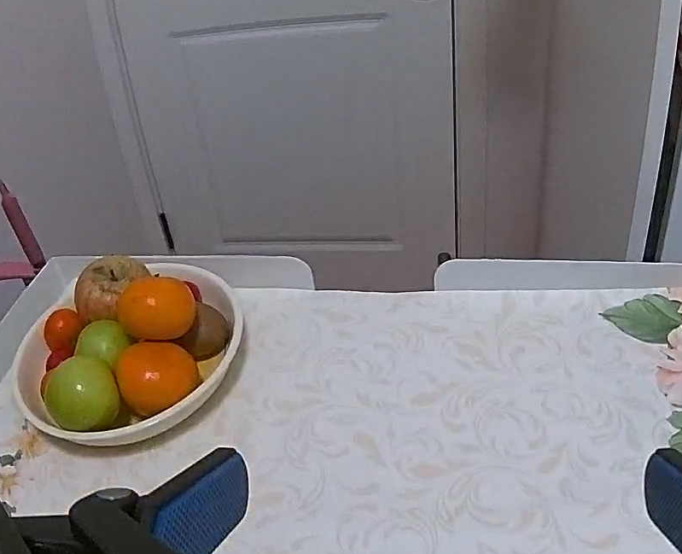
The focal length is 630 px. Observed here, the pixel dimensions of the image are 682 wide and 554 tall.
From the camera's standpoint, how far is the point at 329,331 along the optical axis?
51.4 cm

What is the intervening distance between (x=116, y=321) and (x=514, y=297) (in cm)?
32.4

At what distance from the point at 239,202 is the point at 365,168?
34.2cm

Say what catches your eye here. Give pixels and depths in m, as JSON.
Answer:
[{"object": "floral cloth", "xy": [434, 394], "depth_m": 0.448}, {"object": "brown kiwi", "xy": [203, 329], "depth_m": 0.485}]

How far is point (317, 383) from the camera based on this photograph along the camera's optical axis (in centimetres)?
47.0

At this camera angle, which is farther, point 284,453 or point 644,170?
point 644,170

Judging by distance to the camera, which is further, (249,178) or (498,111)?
(249,178)

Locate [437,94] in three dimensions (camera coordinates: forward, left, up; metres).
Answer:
(1.315, -0.199, 0.393)

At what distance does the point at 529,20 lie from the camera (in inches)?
46.22

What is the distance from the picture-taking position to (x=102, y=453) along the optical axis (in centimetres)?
43.8

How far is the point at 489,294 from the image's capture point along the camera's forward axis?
0.523 meters

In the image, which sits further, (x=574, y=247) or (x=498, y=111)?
(x=498, y=111)

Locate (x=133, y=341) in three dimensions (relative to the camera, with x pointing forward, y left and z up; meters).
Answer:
(0.468, 0.160, -0.047)

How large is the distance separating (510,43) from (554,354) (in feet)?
3.094

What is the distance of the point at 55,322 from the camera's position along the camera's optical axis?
0.503 meters

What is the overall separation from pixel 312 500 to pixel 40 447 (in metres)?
0.226

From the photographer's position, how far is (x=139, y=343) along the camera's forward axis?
445 mm

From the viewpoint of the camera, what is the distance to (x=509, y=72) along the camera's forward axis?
1.253m
